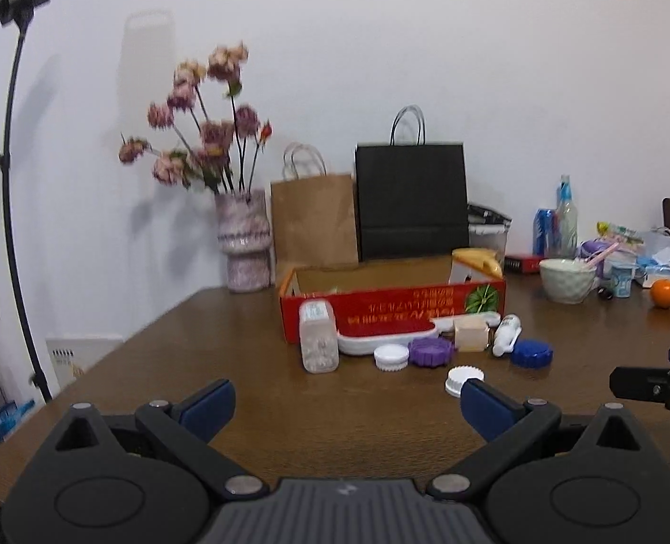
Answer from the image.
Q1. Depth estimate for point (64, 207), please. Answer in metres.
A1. 0.927 metres

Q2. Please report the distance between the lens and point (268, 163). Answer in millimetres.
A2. 893 millimetres

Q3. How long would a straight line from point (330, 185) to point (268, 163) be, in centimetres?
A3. 18.6 centimetres

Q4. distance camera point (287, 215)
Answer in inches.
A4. 34.1 inches

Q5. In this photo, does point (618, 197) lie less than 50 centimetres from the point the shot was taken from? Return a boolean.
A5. false

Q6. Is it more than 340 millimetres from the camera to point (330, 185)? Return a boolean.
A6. true

